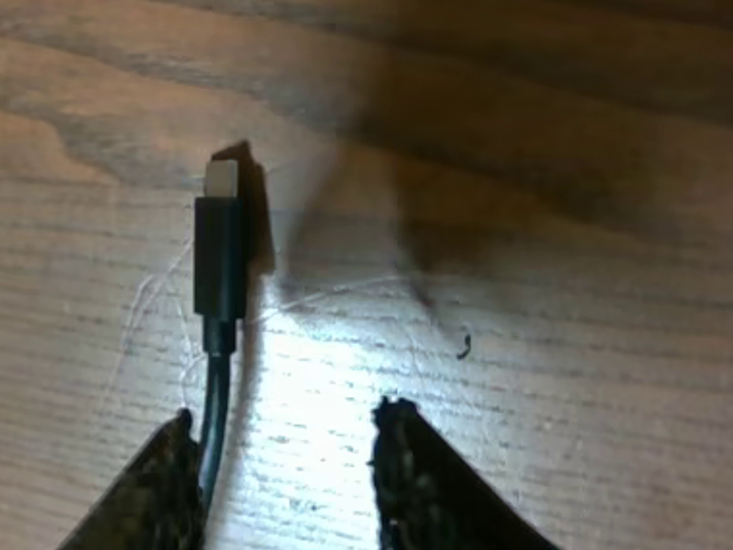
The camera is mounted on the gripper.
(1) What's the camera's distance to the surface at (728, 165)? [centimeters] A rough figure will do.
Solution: About 11cm.
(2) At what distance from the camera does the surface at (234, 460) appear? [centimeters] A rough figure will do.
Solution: About 14cm.
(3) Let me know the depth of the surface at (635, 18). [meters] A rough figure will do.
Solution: About 0.10m.
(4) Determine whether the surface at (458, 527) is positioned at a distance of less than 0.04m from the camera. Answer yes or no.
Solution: No.
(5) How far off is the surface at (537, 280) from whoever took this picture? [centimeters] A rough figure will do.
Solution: About 12cm.
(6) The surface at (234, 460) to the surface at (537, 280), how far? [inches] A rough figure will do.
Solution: About 3in.
